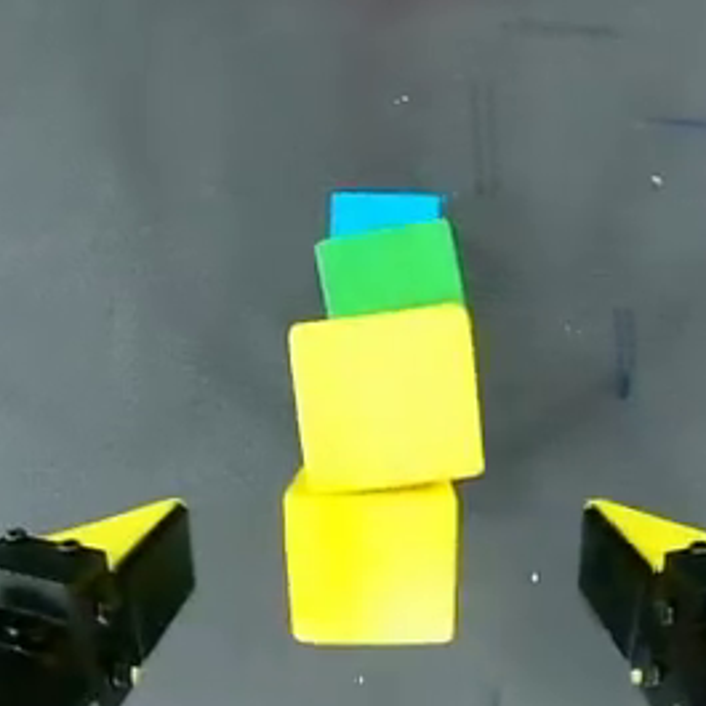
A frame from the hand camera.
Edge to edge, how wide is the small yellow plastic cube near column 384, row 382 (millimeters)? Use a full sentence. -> The real width of the small yellow plastic cube near column 384, row 382 is roughly 30 mm.
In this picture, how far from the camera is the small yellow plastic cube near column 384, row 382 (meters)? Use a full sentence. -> The small yellow plastic cube near column 384, row 382 appears at a camera distance of 0.091 m.
